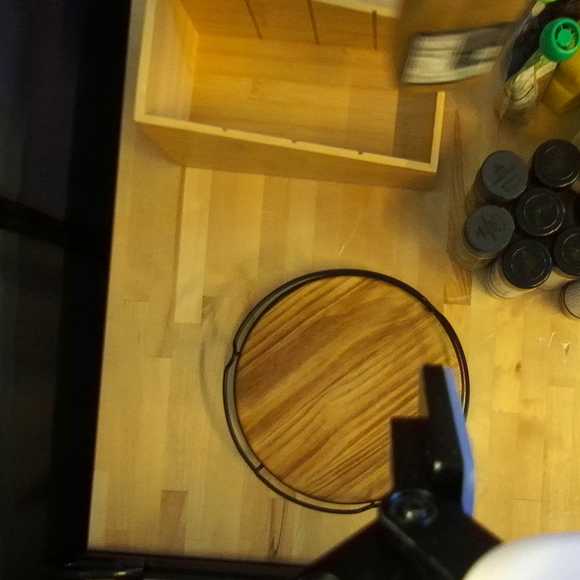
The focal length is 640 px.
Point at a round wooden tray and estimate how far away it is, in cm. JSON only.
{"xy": [341, 335], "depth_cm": 64.8}
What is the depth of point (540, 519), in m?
0.67
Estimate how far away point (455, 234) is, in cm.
67.4
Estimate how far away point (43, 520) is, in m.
0.84
